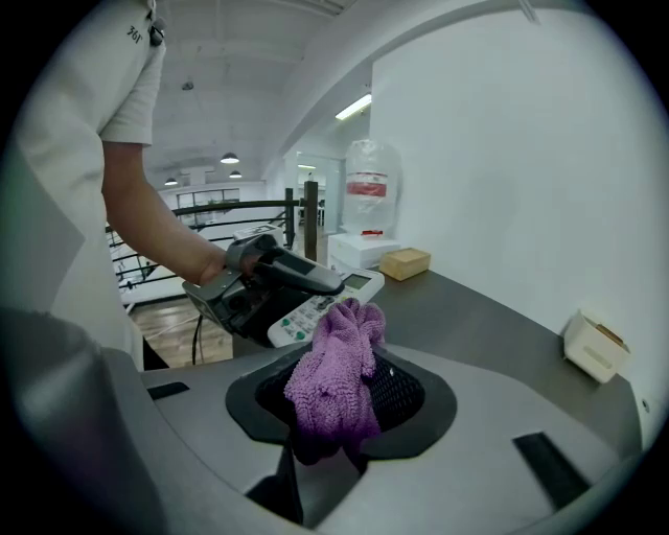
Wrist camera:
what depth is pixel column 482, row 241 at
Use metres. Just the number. 0.471
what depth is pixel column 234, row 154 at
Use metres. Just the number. 3.476
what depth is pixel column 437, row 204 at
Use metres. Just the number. 0.601
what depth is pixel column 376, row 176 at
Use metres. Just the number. 0.615
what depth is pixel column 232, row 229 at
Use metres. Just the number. 1.848
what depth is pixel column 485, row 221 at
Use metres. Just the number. 0.447
